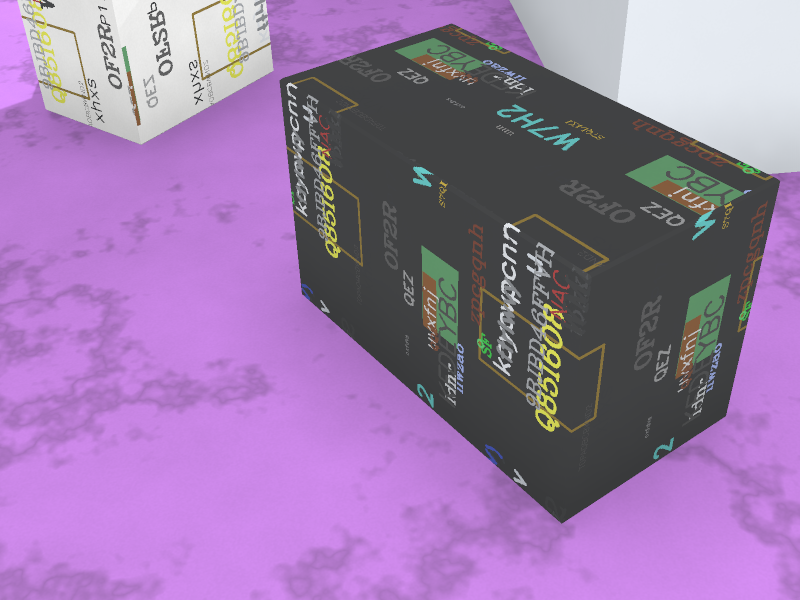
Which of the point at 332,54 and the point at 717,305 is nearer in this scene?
the point at 717,305

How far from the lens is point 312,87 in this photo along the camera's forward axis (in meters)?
0.288

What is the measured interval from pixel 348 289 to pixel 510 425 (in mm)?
74

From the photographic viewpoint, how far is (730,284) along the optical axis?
0.831 feet

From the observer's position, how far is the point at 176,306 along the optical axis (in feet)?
1.112

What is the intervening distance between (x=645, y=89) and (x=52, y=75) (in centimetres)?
24.9

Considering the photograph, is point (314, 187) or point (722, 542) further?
point (314, 187)

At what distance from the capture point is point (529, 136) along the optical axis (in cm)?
26.2

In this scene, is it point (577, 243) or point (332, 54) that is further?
point (332, 54)

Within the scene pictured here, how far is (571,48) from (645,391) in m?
0.217

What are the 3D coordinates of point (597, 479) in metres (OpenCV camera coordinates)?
(0.050, 0.046, 0.261)

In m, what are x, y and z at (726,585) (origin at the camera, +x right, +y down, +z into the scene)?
(0.078, 0.069, 0.245)

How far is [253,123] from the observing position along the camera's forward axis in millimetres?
441

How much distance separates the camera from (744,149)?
0.389 meters

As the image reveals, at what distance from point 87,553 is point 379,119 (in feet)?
0.442

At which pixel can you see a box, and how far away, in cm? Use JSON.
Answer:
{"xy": [525, 255], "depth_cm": 22.9}

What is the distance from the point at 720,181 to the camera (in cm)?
24.2

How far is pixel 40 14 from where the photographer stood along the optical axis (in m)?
0.421
